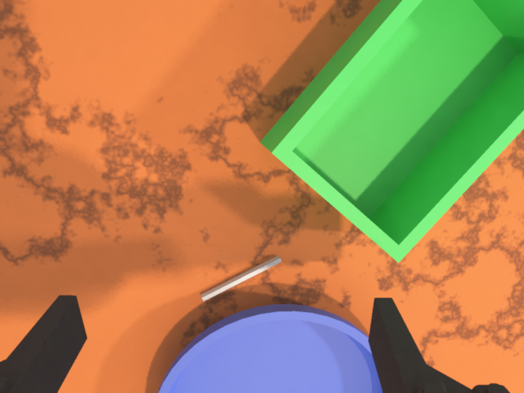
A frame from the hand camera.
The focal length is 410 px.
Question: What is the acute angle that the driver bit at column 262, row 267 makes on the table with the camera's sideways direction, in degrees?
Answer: 26 deg

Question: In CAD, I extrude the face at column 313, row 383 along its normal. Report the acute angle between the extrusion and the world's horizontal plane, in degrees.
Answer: 90 deg

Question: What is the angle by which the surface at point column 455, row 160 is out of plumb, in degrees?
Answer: 0 deg

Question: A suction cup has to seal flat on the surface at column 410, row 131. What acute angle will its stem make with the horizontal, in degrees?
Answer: 90 deg

